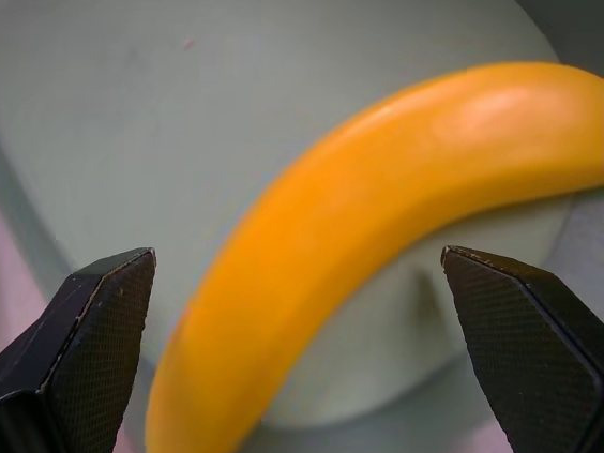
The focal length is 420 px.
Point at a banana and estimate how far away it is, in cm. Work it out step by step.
Position in the image: (368, 224)
Endpoints: (153, 388), (586, 72)
Size in the image = √((586 - 153)² + (388 - 72)²) = 536 px
Actual size ≈ 12.9 cm
Depth = focal length × actual size / size in the image = 420 × 12.9 / 536 = 10.1 cm
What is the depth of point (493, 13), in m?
0.122
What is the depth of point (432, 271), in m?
0.111
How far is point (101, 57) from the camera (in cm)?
17.6
